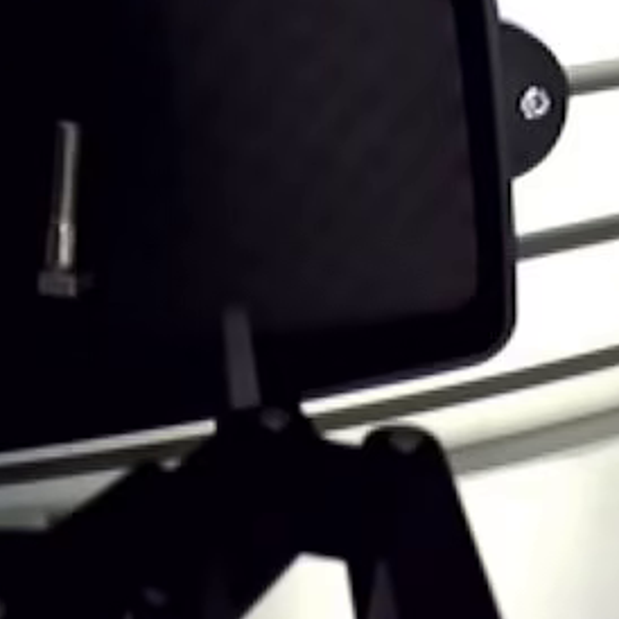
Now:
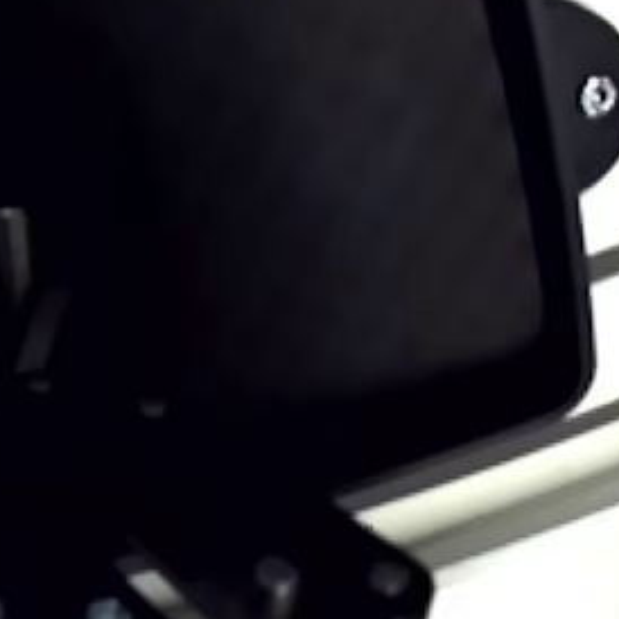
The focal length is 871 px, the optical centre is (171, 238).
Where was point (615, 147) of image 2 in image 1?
[545, 145]
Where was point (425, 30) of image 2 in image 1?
[409, 36]
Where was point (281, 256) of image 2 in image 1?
[278, 194]
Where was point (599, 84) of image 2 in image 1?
[537, 94]
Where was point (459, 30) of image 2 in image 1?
[434, 39]
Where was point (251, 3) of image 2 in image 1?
out of view
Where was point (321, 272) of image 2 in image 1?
[307, 212]
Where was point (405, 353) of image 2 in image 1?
[364, 291]
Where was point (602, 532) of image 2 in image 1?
[513, 484]
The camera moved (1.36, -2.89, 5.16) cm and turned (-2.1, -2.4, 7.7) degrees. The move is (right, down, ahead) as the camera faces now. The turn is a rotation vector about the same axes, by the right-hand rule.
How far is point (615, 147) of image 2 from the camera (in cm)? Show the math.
In image 1: (545, 145)
Lens distortion: too large to triangulate
Depth by eye ≈ 16.7 cm
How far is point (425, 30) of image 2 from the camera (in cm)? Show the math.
In image 1: (409, 36)
Lens distortion: too large to triangulate
Depth by eye ≈ 16.1 cm
